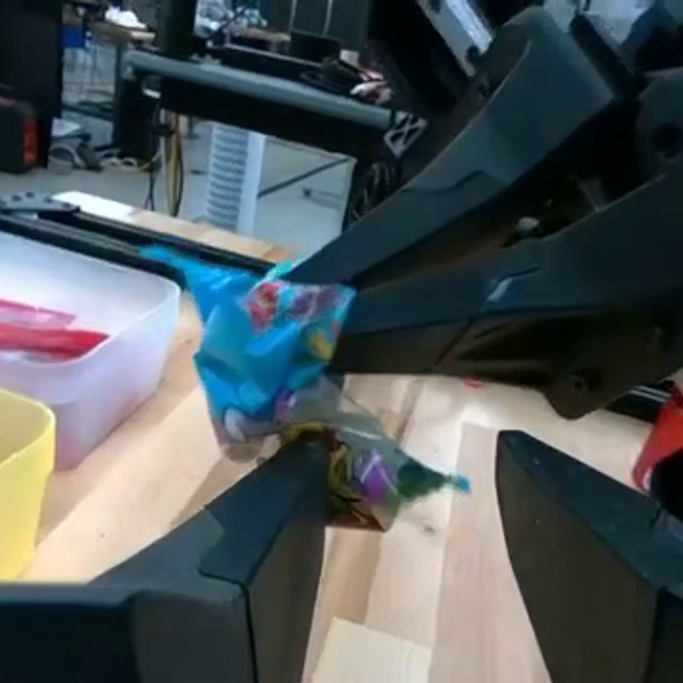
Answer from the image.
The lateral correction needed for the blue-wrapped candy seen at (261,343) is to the left.
